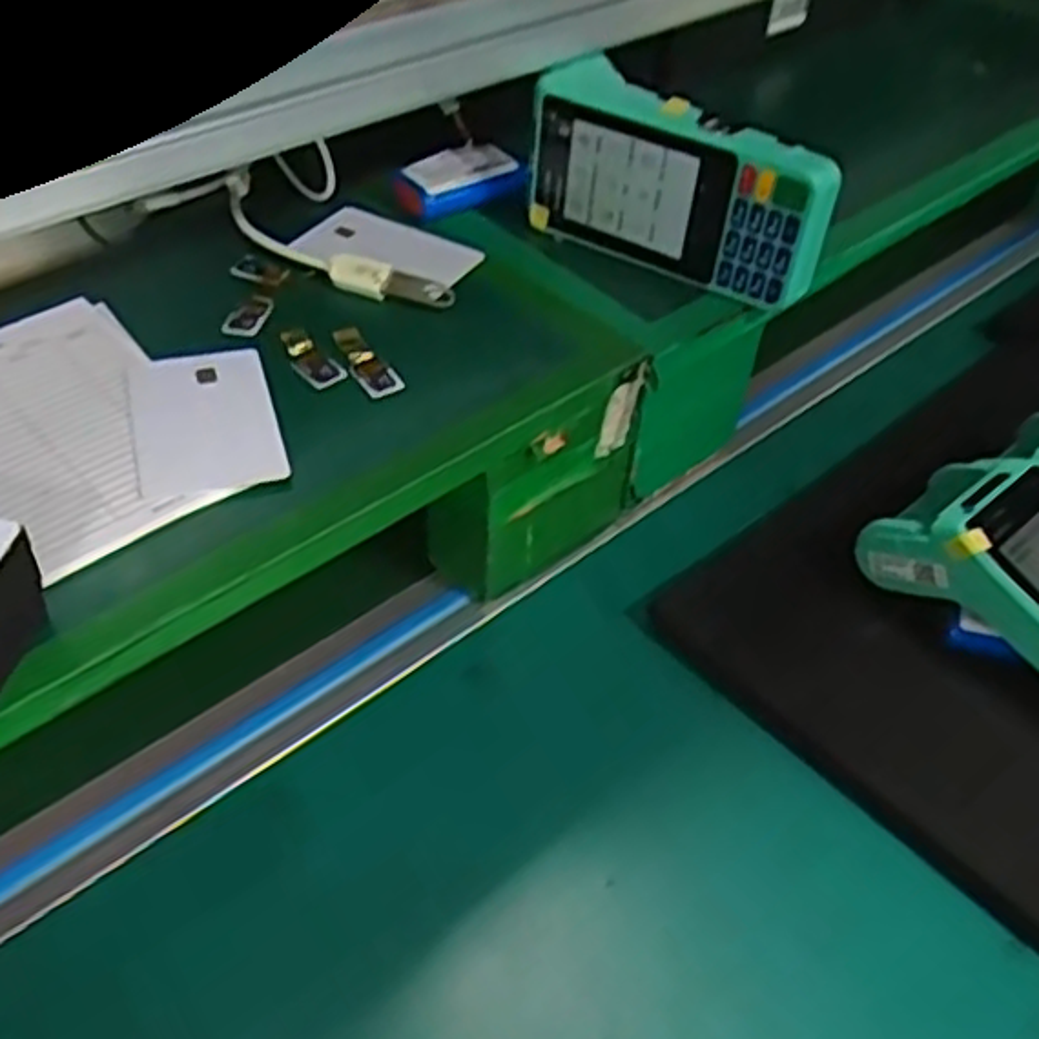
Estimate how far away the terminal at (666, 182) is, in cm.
50.9
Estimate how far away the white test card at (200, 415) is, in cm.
41.9
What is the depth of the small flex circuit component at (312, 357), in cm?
45.4
